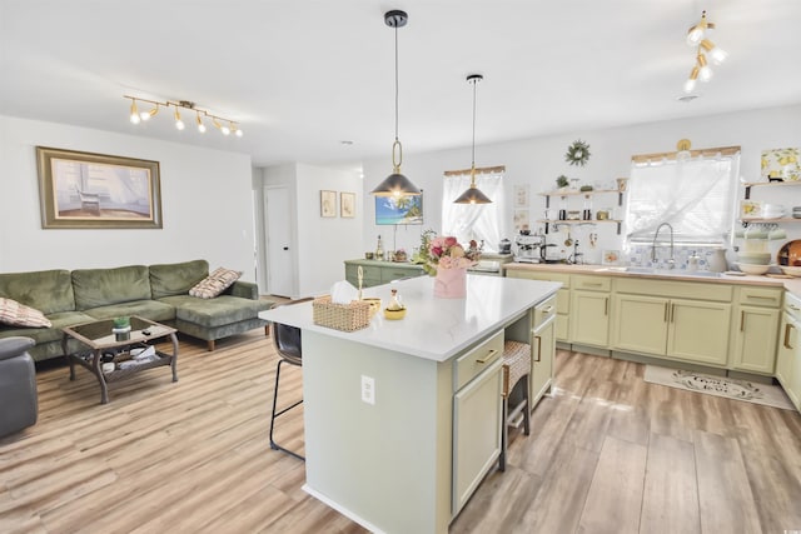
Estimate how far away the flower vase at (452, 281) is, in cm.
246.9
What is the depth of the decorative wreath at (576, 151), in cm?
444.9
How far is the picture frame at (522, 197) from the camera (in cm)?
489.5
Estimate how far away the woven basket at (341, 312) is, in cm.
170.5
